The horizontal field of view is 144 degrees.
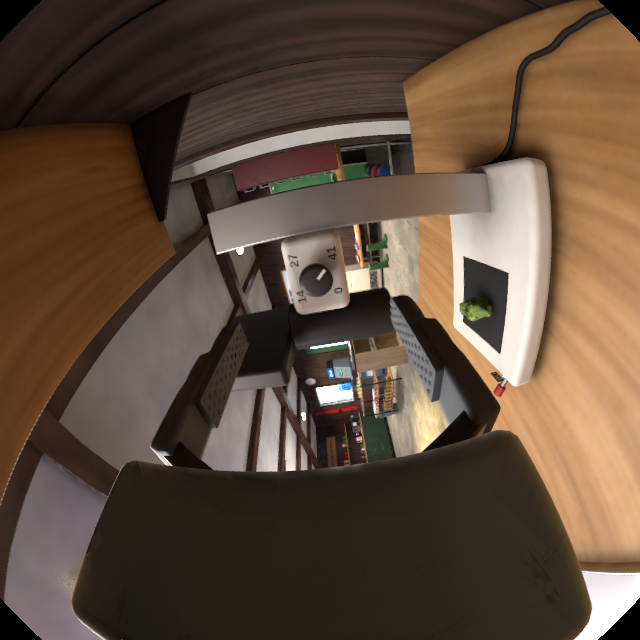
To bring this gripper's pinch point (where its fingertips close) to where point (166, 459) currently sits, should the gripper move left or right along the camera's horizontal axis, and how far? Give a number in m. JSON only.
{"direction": "left", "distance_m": 0.046}

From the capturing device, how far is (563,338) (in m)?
0.157

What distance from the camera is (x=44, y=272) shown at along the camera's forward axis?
0.402 feet

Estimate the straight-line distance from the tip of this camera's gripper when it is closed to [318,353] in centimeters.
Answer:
652.5

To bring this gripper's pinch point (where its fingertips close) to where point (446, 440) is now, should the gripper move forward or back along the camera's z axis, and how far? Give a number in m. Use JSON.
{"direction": "back", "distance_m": 0.081}

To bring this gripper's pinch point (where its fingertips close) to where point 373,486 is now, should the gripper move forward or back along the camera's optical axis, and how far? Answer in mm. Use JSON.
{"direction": "back", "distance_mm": 102}

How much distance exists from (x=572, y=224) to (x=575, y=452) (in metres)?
0.204

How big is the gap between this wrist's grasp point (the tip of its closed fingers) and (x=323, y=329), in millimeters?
102

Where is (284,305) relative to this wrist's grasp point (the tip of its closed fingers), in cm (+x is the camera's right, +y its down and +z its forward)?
(-79.5, -32.7, 555.8)

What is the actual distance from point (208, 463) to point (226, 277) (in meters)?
2.291

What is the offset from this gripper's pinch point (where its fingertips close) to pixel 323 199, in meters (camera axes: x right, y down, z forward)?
(0.005, -0.100, 0.060)

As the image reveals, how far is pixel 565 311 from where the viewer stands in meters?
0.151

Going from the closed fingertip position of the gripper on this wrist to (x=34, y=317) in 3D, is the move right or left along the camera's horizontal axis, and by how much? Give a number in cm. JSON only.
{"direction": "left", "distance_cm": 22.6}

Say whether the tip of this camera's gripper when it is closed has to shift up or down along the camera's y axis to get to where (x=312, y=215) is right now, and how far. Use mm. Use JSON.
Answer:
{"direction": "up", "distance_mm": 88}

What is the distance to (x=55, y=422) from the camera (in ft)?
2.011

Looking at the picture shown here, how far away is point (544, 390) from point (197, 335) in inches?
103.53

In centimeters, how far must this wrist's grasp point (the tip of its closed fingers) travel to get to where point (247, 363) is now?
9.9

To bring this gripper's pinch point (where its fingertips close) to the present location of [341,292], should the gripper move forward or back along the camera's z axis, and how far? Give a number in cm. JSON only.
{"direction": "forward", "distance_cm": 8.1}

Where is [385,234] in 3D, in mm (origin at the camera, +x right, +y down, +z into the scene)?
(1117, -1459, 4096)

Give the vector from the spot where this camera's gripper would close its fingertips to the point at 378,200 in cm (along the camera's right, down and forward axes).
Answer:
(5.1, -10.1, 6.0)
